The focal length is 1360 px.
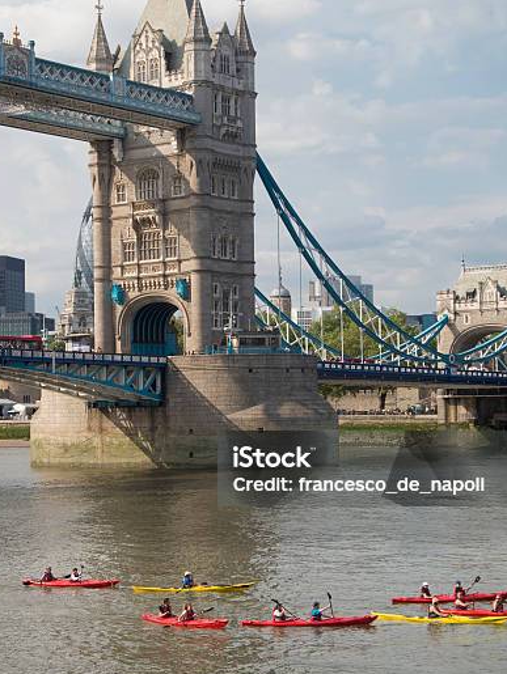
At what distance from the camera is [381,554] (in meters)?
59.5

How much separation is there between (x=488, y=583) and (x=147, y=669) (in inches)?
661

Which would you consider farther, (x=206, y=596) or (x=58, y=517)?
(x=58, y=517)

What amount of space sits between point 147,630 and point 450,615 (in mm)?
10220

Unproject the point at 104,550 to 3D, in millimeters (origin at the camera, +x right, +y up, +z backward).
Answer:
(-6784, -9704, -61975)

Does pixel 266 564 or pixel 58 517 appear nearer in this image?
pixel 266 564

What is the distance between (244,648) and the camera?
42763 mm

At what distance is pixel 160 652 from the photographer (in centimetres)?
4240

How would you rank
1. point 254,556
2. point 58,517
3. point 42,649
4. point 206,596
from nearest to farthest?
point 42,649
point 206,596
point 254,556
point 58,517

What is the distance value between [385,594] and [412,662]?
913 centimetres

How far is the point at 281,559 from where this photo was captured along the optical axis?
5855cm

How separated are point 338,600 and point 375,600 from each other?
1.32m

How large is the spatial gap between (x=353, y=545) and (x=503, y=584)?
11.5 meters

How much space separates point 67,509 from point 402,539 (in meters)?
22.0

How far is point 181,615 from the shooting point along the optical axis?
45.8 meters

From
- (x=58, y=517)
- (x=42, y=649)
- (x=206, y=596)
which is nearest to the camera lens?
(x=42, y=649)

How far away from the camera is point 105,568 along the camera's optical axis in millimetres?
57072

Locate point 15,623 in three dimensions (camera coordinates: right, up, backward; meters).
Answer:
(-8.17, -9.83, -46.72)

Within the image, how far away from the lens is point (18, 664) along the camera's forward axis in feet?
134

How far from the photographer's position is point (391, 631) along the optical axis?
44.8 metres

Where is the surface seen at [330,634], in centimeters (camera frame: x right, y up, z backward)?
(253, -972, -4462)

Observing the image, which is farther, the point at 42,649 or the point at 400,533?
the point at 400,533

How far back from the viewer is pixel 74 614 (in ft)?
159
